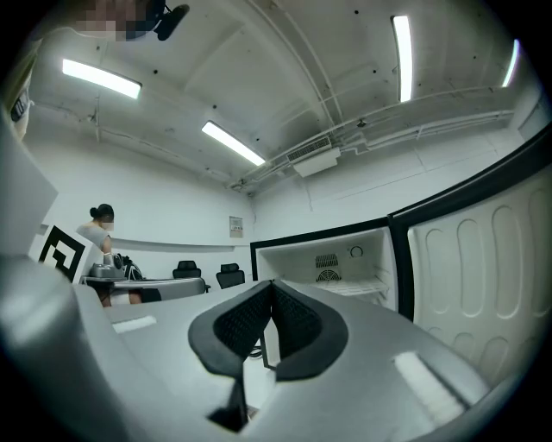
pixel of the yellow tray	not in view
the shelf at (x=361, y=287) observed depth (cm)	31
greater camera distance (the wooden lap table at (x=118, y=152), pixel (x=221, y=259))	not found
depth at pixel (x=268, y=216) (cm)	355
